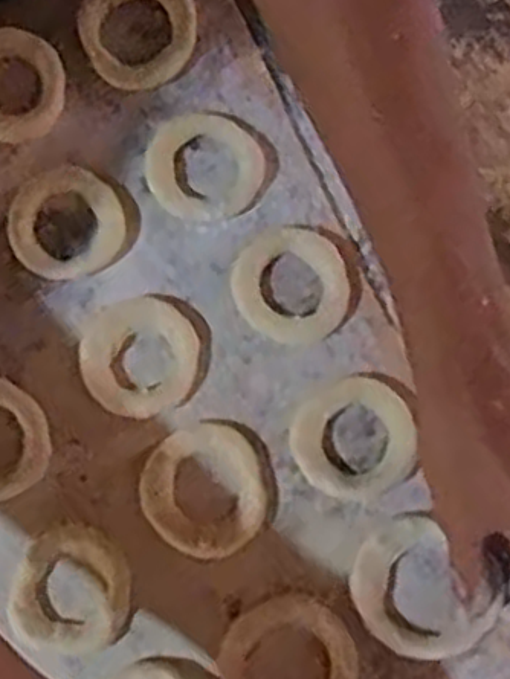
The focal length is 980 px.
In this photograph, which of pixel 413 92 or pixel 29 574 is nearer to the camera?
pixel 413 92

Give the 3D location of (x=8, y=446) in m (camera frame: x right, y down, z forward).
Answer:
(-0.121, 0.052, 0.485)

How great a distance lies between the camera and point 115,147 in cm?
50.0

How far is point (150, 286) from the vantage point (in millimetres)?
497

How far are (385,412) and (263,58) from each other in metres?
0.197

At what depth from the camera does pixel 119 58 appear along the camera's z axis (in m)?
0.505

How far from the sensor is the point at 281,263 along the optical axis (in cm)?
50.3

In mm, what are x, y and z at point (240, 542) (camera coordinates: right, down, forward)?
(-7, 95, 478)

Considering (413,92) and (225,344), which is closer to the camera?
(413,92)

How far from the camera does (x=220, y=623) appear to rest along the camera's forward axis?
485 millimetres

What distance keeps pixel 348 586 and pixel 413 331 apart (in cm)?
13.3

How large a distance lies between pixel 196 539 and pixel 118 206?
0.552 feet

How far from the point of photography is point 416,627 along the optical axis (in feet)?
1.596

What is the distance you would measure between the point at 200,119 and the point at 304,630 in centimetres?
25.8

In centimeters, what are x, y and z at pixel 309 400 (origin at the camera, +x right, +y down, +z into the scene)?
(2.6, 2.9, 48.9)

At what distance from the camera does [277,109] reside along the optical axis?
50.9cm

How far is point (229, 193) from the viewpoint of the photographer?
50.0cm

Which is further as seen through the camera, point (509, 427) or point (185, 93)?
point (185, 93)

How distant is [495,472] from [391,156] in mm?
139

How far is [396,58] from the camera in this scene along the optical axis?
378 millimetres

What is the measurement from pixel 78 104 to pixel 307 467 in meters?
0.220
